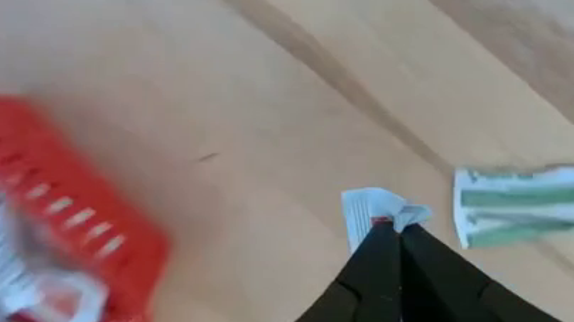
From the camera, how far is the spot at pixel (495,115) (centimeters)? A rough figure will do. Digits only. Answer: 17
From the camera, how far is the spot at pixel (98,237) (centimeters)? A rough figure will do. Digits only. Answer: 17
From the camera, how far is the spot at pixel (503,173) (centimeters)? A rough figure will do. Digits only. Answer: 17
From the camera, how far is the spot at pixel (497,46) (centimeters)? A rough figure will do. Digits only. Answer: 16
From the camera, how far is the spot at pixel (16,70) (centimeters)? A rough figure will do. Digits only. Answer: 20
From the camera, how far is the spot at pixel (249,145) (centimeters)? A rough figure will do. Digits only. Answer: 19
